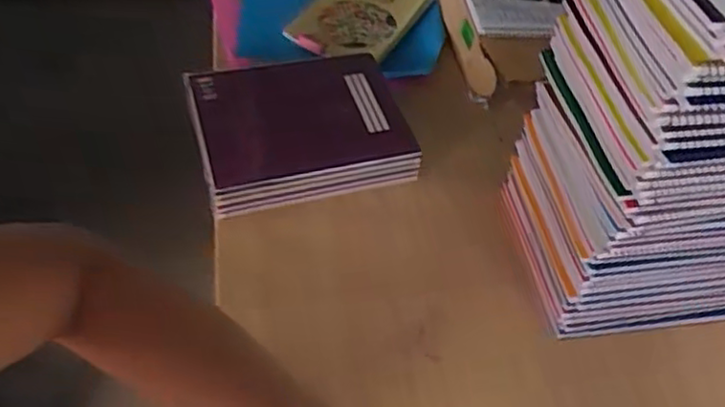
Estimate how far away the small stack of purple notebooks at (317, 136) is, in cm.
88.0
